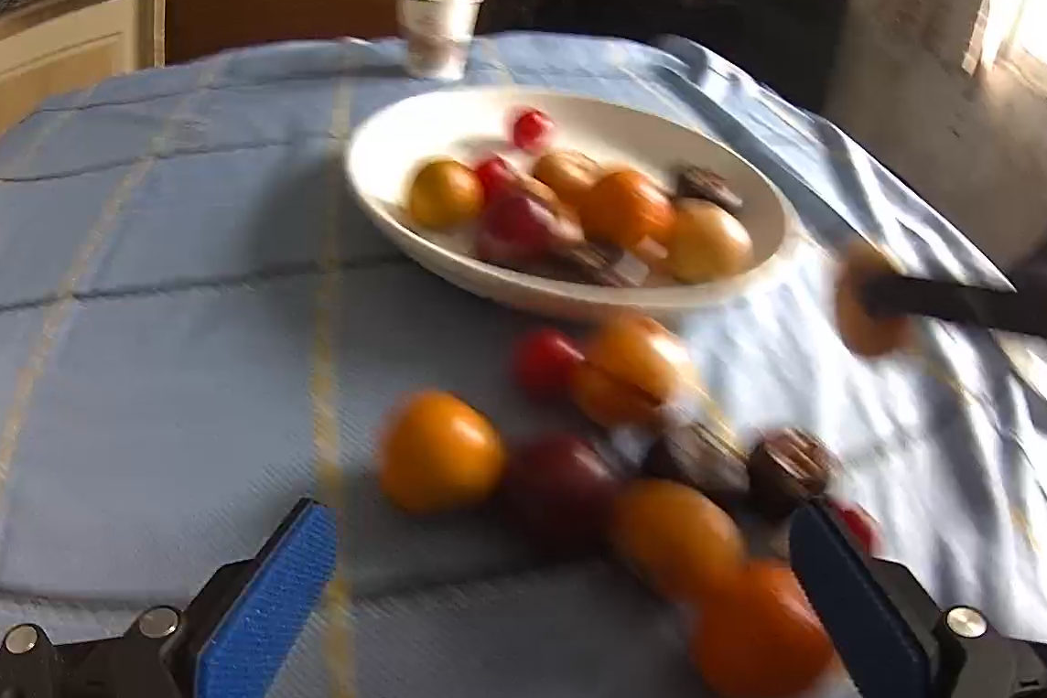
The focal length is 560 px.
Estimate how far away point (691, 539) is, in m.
0.15
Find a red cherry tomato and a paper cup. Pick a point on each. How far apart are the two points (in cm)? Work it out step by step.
Red cherry tomato: at (547, 359), depth ≈ 21.0 cm
Paper cup: at (435, 16), depth ≈ 43.3 cm
Gap in the image plane ≈ 32.2 cm
Depth gap = 43.3 - 21.0 = 22.3 cm
Total distance = √(gap in the image plane² + depth gap²) = √(32.2² + 22.3²) = 39.2 cm
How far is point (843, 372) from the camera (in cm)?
26.9
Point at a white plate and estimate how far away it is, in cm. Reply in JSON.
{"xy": [466, 124], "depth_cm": 36.1}
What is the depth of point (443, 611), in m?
0.15
